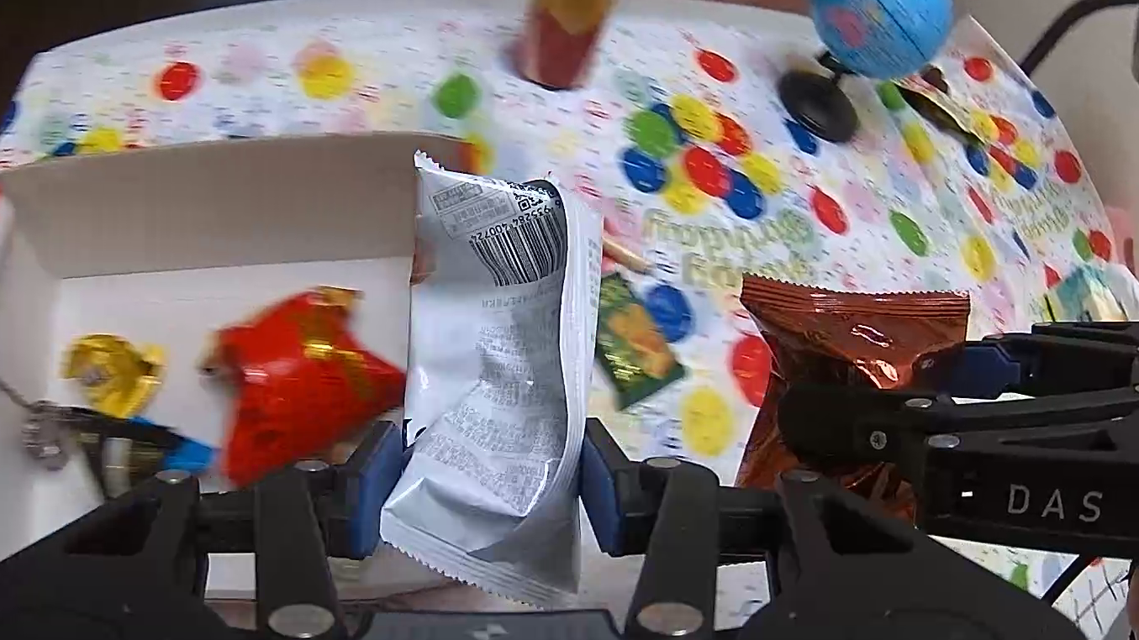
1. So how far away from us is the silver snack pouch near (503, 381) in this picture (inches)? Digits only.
6.1
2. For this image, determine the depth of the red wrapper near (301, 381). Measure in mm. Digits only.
286
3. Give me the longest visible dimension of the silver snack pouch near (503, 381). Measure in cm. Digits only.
10.0
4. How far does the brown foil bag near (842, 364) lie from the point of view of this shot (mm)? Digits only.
152
